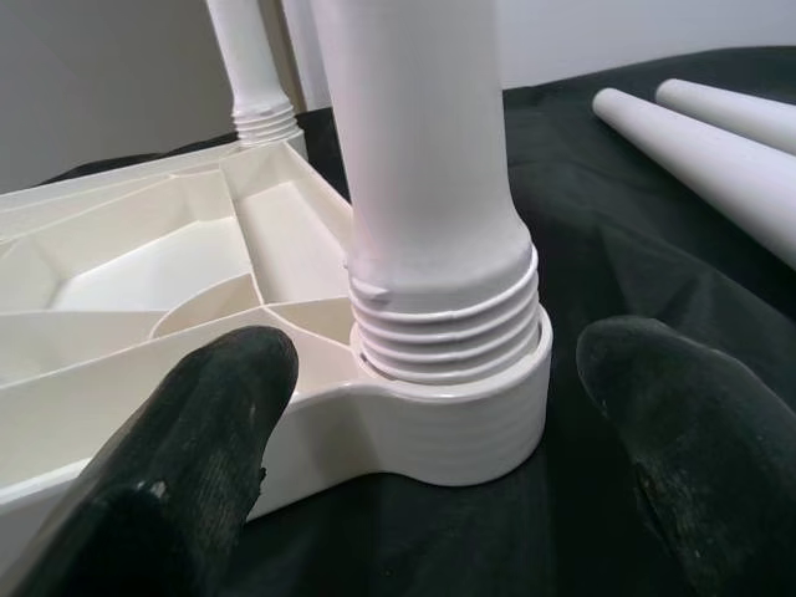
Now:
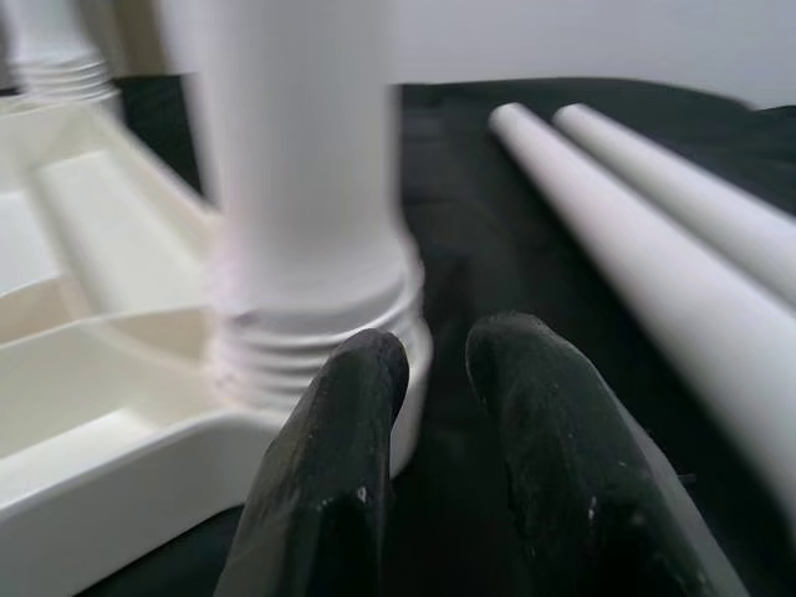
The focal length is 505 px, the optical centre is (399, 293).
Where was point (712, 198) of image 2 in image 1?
out of view
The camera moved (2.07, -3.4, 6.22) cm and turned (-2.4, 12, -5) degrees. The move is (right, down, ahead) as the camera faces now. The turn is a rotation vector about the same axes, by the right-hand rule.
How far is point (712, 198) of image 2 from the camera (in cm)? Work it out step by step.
In image 1: out of view, so can't triangulate
Estimated depth ≈ 23.3 cm
